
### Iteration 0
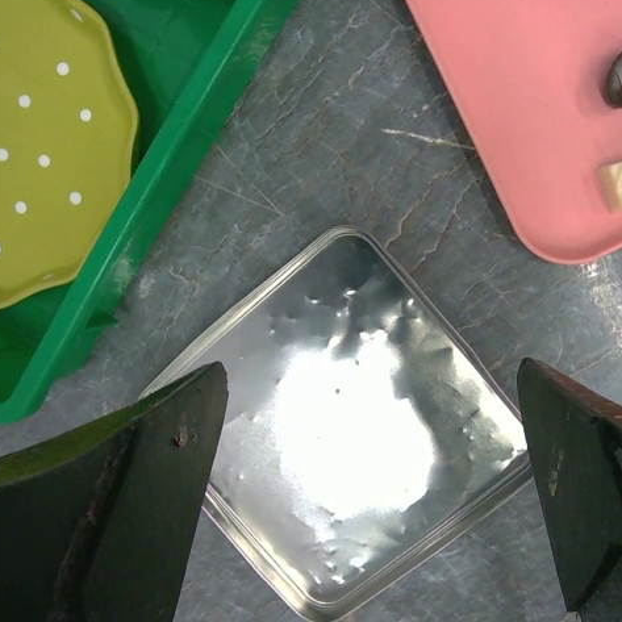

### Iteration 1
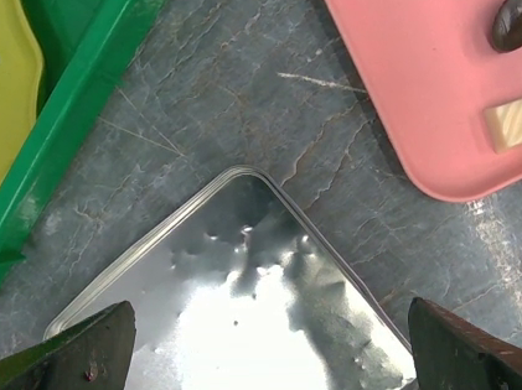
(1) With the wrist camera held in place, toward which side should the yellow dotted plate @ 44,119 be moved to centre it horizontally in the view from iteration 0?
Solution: right
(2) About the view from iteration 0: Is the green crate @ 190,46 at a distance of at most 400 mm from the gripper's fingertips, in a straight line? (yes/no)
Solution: yes
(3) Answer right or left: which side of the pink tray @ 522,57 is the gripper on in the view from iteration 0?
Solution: left
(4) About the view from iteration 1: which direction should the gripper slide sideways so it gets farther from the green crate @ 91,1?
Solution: right
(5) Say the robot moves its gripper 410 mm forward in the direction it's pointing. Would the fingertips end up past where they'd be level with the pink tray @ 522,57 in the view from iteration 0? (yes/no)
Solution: yes
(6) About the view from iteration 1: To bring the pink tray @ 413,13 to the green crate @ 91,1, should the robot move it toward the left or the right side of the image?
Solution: left
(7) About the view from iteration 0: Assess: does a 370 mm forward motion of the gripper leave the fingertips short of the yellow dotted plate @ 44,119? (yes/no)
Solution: no
